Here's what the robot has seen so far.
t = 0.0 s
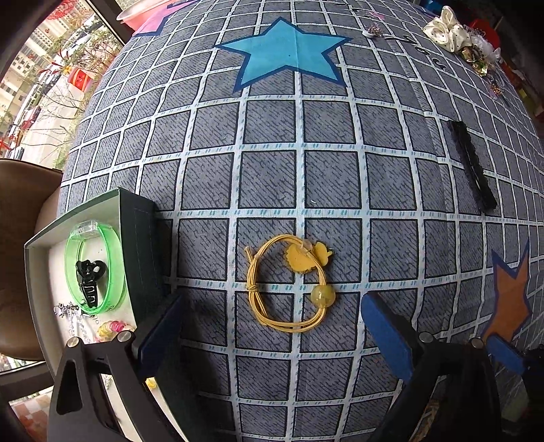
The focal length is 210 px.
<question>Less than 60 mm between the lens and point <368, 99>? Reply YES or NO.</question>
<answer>NO</answer>
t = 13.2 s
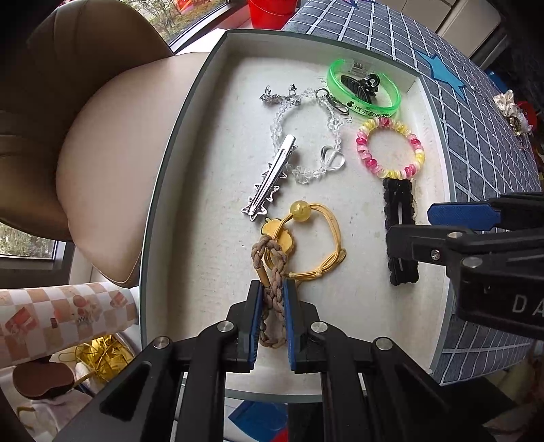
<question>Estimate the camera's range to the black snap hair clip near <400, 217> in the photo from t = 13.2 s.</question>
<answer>about 139 mm</answer>
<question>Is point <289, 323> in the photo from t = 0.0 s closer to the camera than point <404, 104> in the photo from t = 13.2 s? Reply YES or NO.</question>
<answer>YES</answer>
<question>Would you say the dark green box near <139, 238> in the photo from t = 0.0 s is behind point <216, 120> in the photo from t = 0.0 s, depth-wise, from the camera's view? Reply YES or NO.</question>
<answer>NO</answer>
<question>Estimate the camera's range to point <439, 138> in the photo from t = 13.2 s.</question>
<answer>about 129 mm</answer>
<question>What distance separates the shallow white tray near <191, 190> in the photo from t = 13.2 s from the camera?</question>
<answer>about 140 mm</answer>
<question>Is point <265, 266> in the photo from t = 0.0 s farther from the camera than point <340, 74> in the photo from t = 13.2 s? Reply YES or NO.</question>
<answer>NO</answer>
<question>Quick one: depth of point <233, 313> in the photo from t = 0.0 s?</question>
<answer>about 117 mm</answer>
